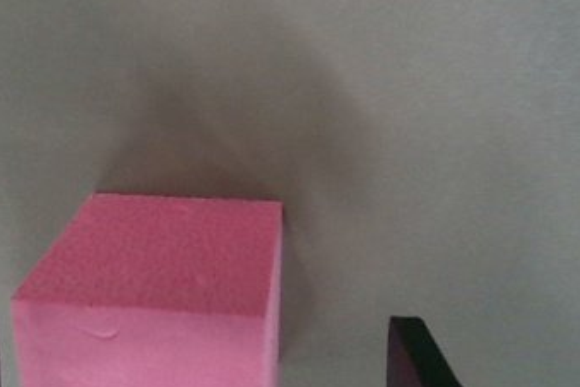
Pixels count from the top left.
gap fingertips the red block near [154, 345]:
1 in
